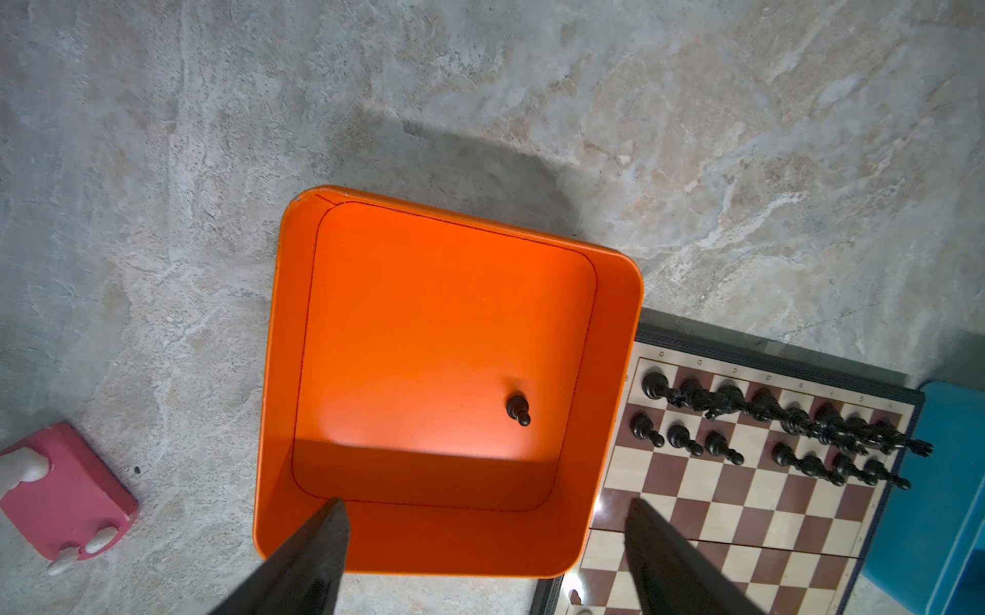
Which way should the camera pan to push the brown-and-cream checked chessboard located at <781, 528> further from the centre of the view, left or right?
left
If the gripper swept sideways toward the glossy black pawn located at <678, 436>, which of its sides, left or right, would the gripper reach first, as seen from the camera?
left
